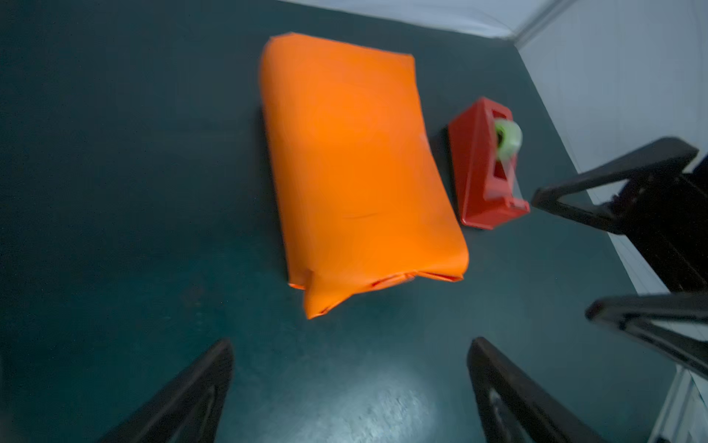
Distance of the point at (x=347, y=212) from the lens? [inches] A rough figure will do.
The depth is 7 inches.
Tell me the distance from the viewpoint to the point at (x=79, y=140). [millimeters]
I'd say 182 millimeters.
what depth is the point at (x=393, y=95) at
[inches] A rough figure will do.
Approximately 9 inches.
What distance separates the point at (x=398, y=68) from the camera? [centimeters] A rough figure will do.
The point at (x=398, y=68) sits about 23 centimeters away.
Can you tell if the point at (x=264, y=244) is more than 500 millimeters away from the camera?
No
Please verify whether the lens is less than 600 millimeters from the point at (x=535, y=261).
Yes
